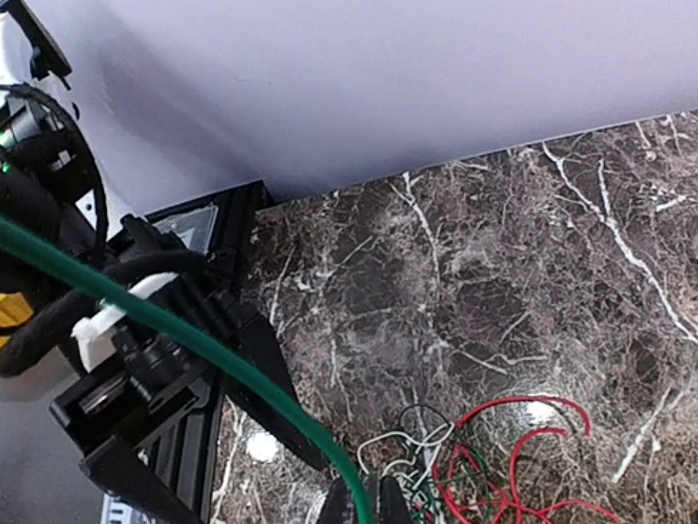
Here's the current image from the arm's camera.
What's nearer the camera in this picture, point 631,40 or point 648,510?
point 648,510
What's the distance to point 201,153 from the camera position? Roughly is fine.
~60 cm
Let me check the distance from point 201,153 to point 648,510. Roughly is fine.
~60 cm
